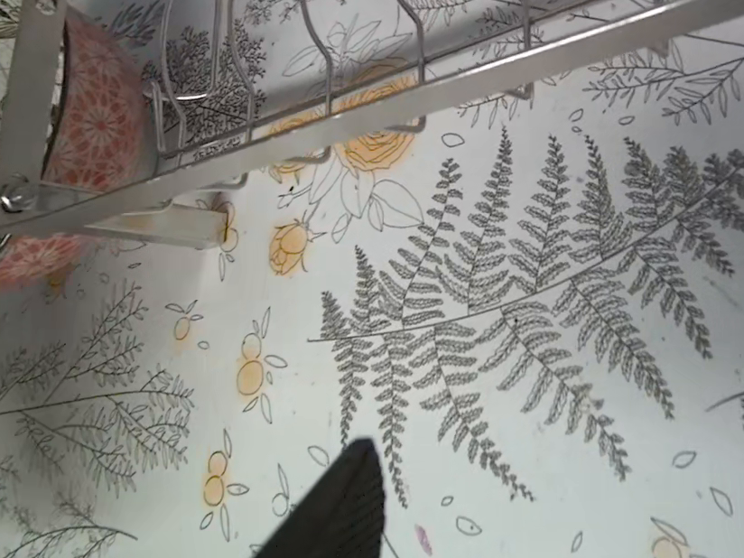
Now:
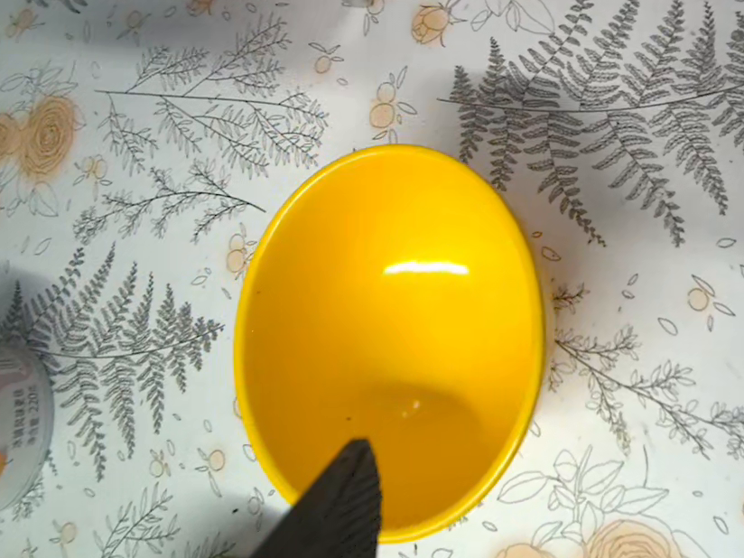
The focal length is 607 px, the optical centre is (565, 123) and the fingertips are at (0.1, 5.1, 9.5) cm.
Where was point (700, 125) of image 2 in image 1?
[614, 299]
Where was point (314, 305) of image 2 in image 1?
out of view
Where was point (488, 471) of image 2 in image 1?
out of view
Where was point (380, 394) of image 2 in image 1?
out of view
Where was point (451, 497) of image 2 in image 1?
out of view
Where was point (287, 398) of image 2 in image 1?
out of view
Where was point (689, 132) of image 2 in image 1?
[603, 311]
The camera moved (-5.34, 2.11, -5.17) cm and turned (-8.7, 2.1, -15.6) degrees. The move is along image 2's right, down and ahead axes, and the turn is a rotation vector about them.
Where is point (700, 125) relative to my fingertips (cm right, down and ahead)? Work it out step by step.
Match in image 1: (614, 299)
Lens distortion: small
With the camera's turn undone = (614, 299) rotated by (8.7, -2.1, 15.6) degrees = (555, 207)
Disparity in x = 555 - 700 = -145 px
Pixels from centre = 555 - 565 = -10 px
Depth = (focal length × move right - pixels from centre × move ahead) / disparity = (607 × (-5.34) - (-10) × (-5.17)) / (-145) = (-3241.38 - 51.7) / (-145) = -3293.08 / (-145) = 22.7 cm
Right of the camera = (x - centre x) × depth / focal length = (700 - 565) × 22.7 / 607 = 5.0 cm
Down from the camera = (y - centre y) × depth / focal length = (125 - 123) × 22.7 / 607 = 0.1 cm
Offset = (right, down, depth) - fingertips = (5.0, 0.1, 22.7) - (0.1, 5.1, 9.5) = (4.9, -5.0, 13.2) cm
Would the fingertips close on that exact spot? no
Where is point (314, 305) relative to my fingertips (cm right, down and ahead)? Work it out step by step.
Match in image 1: out of view, so can't triangulate
Depth by eye ≈ 22.7 cm
Right of the camera ≈ -9.4 cm
Down from the camera ≈ 6.4 cm
Offset = (right, down, depth) - fingertips = (-9.4, 6.4, 22.7) - (0.1, 5.1, 9.5) = (-9.5, 1.3, 13.2) cm
Would the fingertips close on that exact spot? no
